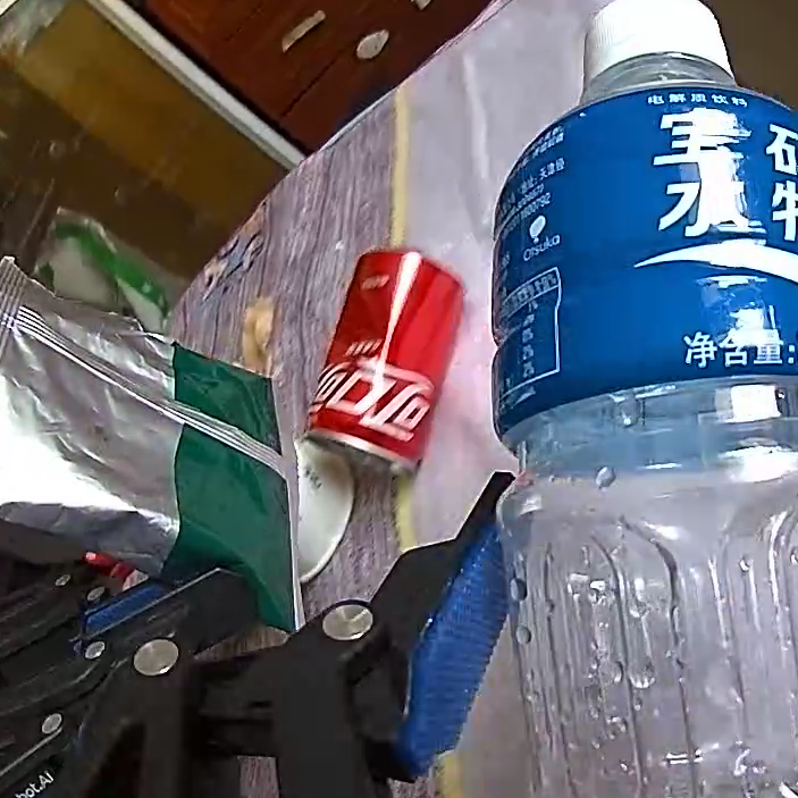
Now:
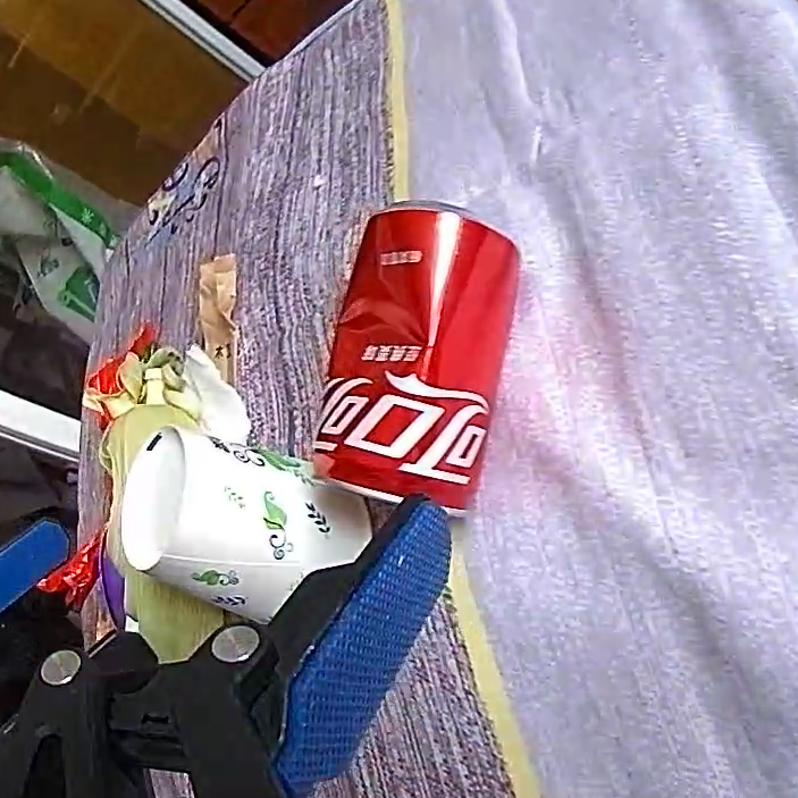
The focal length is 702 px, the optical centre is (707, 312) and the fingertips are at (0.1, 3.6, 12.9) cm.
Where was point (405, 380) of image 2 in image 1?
[370, 362]
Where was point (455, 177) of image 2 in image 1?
[434, 238]
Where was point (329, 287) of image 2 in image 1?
[337, 318]
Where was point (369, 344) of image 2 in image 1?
[351, 343]
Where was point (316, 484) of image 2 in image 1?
[313, 454]
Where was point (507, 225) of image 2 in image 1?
[462, 269]
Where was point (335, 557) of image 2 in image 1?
[321, 508]
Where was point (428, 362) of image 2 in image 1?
[387, 351]
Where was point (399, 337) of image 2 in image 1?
[370, 336]
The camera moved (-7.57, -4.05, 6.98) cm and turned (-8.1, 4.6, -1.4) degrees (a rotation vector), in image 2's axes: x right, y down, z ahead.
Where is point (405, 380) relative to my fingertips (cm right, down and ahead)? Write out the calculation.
Match in image 1: (370, 362)
Lens distortion: large, but it mostly cancels out here
Without the rotation = (370, 362) rotated by (8.1, -4.6, 1.4) degrees = (297, 253)
Shift in y = 253 - 380 = -127 px
Pixels from centre = 253 - 312 = -59 px
Depth = (focal length * move down - pixels from centre * move ahead) / shift = (702 * (-4.05) - (-59) * 6.98) / (-127) = (-2843.1 - (-411.82)) / (-127) = -2431.28 / (-127) = 19.1 cm
Right of the camera ~ -8.8 cm
Down from the camera ~ 2.0 cm
Offset = (right, down, depth) - fingertips = (-8.8, 2.0, 19.1) - (0.1, 3.6, 12.9) = (-8.9, -1.6, 6.2) cm
Would the fingertips close on that exact spot? no
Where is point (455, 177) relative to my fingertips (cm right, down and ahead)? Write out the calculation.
Match in image 1: (434, 238)
Lens distortion: too large to triangulate
Estimated depth ~ 28.7 cm
Right of the camera ~ -10.9 cm
Down from the camera ~ -5.9 cm
Offset = (right, down, depth) - fingertips = (-10.9, -5.9, 28.7) - (0.1, 3.6, 12.9) = (-11.0, -9.5, 15.8) cm
Would the fingertips close on that exact spot? no
